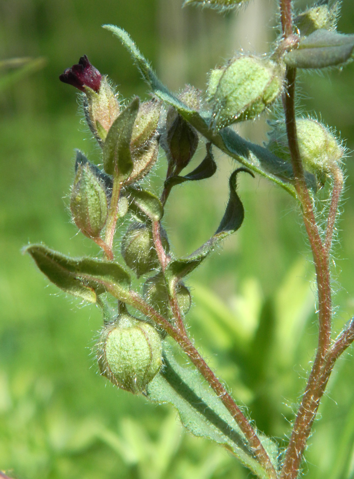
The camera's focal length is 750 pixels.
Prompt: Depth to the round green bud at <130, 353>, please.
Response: It's 3.6 inches away.

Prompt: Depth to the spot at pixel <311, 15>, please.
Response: It's 3.8 inches away.

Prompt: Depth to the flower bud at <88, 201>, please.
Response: It's 3.5 inches away.

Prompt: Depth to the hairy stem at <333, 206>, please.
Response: It's 4.0 inches away.

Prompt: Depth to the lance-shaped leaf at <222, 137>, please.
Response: It's 3.7 inches away.

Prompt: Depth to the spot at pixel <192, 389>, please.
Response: It's 4.2 inches away.

